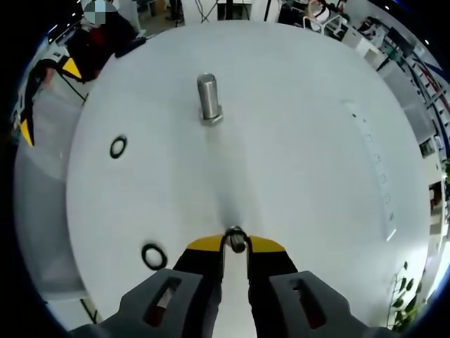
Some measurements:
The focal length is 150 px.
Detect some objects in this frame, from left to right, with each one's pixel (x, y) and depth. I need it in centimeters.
- black rubber ring: [149, 246]; 13.9 cm
- silver metal bolt: [211, 113]; 16.6 cm
- silver metal bolt: [237, 242]; 11.6 cm

